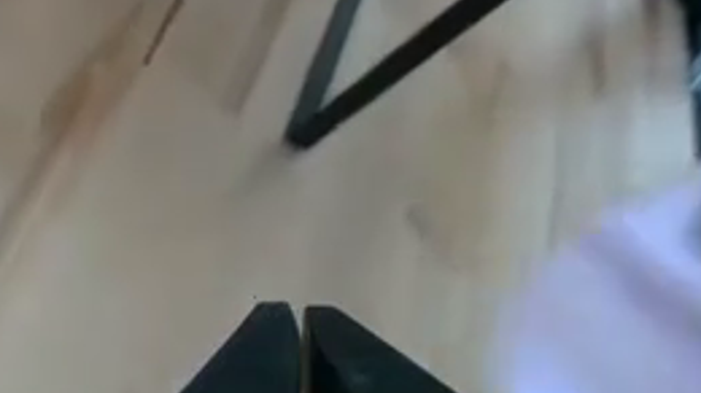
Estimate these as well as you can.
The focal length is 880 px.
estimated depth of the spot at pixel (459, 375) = 37.3 cm
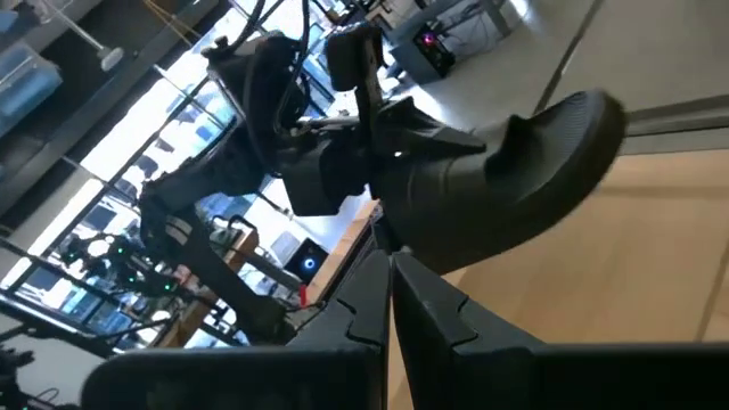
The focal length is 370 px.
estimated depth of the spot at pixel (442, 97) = 335.2 cm
